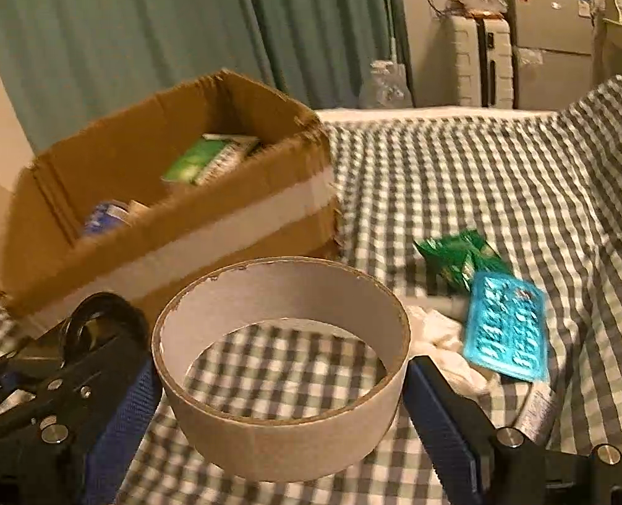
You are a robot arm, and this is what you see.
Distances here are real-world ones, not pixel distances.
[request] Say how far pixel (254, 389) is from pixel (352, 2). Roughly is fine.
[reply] Straight line: 215 centimeters.
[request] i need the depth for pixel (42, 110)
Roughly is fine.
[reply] Maybe 89 centimeters.
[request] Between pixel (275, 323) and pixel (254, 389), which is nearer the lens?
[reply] The closer one is pixel (254, 389).
